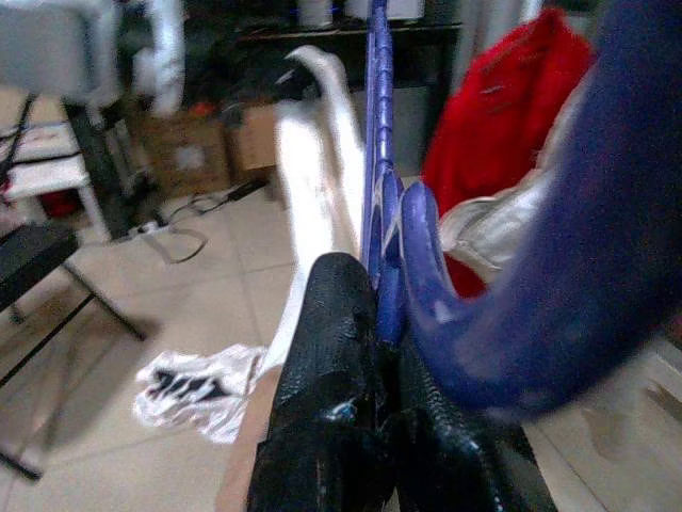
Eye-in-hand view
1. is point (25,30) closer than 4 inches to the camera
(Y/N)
N
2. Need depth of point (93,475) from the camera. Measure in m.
about 0.875 metres
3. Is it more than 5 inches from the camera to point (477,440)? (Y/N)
N
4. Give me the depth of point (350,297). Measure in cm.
about 7.3 centimetres
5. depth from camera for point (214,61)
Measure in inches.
about 10.5 inches
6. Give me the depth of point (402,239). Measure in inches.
about 2.8 inches
